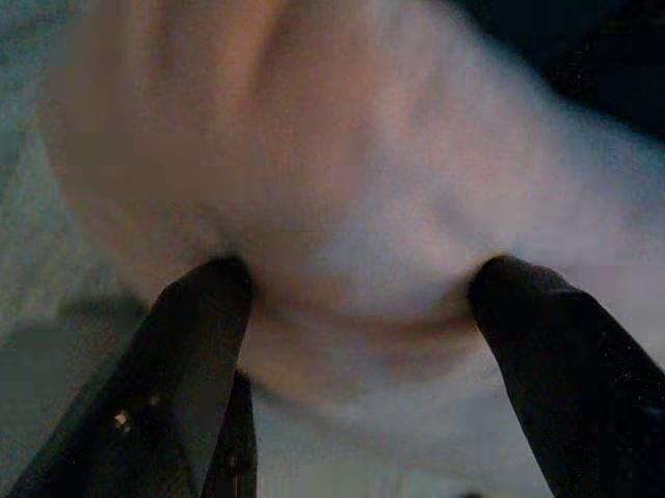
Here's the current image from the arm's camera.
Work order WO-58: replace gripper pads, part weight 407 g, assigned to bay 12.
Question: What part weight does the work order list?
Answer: 407 g

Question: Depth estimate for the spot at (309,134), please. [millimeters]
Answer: 71

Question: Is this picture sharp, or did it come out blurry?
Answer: It came out quite blurry, with little fine detail visible.

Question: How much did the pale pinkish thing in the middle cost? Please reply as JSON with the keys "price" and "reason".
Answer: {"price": null, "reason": "The photo can't show what it cost."}

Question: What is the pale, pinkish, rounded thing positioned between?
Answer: It is between the two dark fingers of the gripper.

